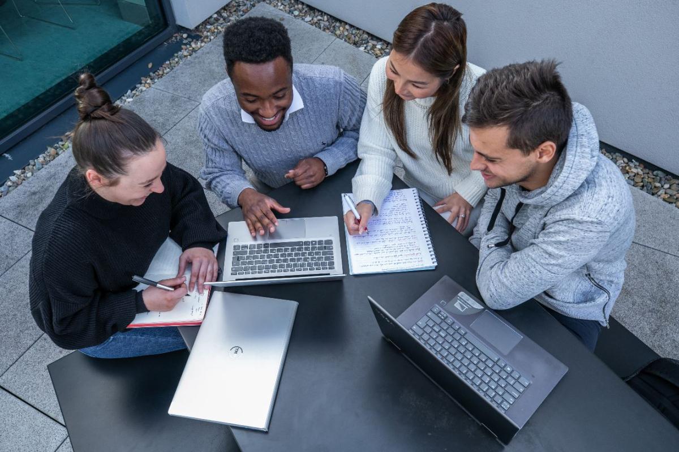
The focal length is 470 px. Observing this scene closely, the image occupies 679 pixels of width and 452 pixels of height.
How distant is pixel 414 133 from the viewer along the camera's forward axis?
1625 mm

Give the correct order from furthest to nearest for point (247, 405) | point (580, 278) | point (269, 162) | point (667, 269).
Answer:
point (667, 269)
point (269, 162)
point (580, 278)
point (247, 405)

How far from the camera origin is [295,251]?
1341 millimetres

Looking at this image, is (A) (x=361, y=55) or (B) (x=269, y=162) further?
(A) (x=361, y=55)

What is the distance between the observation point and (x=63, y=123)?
9.71 ft

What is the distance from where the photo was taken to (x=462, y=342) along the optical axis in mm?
1144

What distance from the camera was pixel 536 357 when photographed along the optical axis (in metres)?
1.11

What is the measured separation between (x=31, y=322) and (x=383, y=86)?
1842mm

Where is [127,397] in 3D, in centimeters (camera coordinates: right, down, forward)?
(-59, 48, 132)

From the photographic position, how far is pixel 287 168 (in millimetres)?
1763

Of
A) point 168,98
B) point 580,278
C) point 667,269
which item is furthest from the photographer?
point 168,98

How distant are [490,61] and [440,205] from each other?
1.48 metres

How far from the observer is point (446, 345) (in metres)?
1.15

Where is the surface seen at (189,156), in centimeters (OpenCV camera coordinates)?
(-85, -39, 269)

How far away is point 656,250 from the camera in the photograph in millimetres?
2279

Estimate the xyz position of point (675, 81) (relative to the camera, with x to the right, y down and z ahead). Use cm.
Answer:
(157, -68, 220)

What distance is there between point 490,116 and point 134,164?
0.89 meters

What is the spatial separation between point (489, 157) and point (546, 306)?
537 millimetres

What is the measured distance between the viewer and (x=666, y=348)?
1.97 m

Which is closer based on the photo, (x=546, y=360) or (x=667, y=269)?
(x=546, y=360)

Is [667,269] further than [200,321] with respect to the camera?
Yes

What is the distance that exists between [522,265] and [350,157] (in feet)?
2.29

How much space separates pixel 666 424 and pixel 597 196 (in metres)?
0.51
